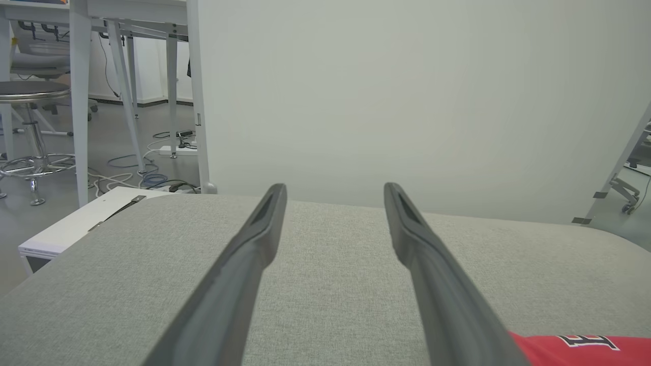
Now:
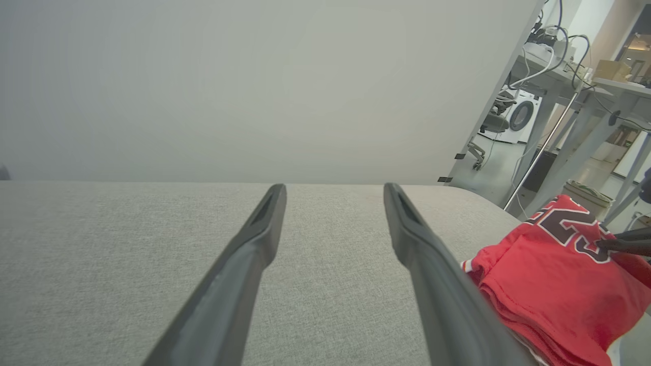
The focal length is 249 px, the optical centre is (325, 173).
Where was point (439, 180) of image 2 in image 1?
[574, 221]
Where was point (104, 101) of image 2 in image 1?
[280, 144]
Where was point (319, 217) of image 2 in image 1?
[451, 240]
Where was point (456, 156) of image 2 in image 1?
[596, 195]
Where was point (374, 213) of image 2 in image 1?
[502, 243]
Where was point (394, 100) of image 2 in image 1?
[518, 137]
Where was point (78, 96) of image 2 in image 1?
[265, 141]
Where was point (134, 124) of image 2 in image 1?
[296, 160]
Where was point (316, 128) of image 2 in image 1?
[436, 164]
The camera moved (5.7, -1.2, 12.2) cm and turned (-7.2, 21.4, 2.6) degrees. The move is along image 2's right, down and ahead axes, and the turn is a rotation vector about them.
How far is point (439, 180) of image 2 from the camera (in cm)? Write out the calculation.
In image 1: (574, 221)
Lens distortion: too large to triangulate
Depth by eye ≈ 86.7 cm
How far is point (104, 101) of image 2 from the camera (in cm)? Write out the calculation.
In image 1: (280, 144)
Lens distortion: too large to triangulate
Depth by eye ≈ 47.0 cm
